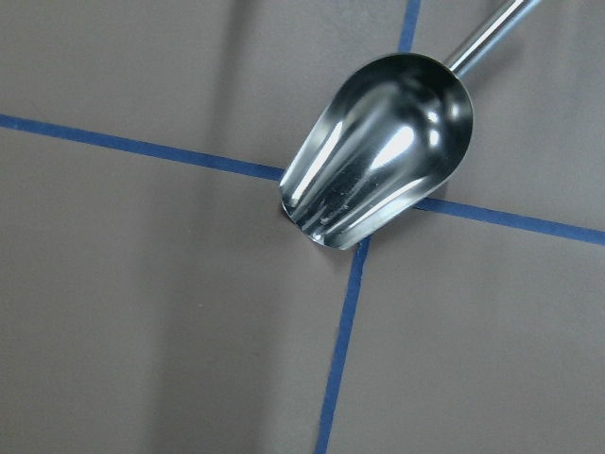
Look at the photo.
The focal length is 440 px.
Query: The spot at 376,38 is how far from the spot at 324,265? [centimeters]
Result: 18 cm
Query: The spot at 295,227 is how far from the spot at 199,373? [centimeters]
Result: 14 cm
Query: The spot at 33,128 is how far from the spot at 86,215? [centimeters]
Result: 8 cm
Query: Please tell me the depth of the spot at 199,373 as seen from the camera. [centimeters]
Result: I'd say 34 cm.
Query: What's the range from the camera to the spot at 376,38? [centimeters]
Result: About 34 cm from the camera.
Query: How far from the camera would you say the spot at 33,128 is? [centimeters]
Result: That's 35 cm.
